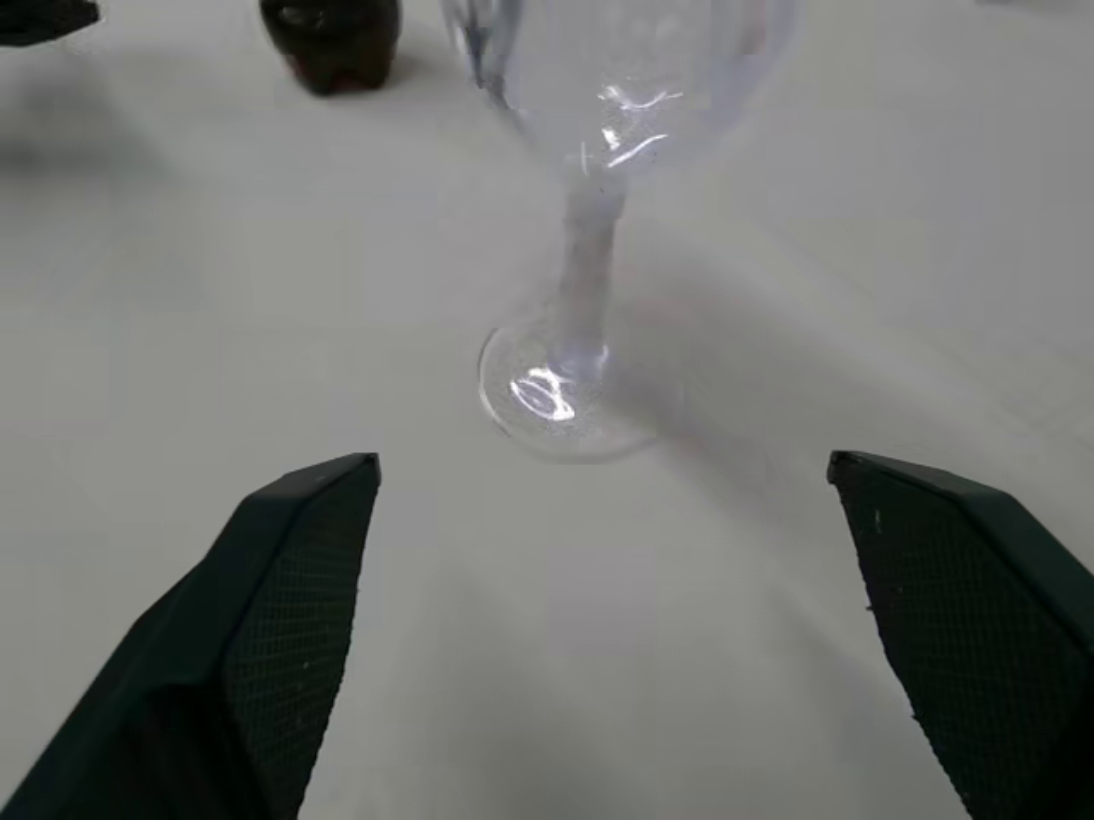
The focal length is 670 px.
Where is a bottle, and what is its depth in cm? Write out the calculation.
Location: (335, 43)
Edge pixels: (277, 47), (395, 47)
Size in pixels = 395 - 277 = 118 px
True size ≈ 5.6 cm
Distance = focal length · true size / size in pixels = 670 · 5.6 / 118 = 31.8 cm
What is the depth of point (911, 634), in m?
0.081
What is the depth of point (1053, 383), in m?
0.253
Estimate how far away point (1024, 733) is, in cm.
6.3
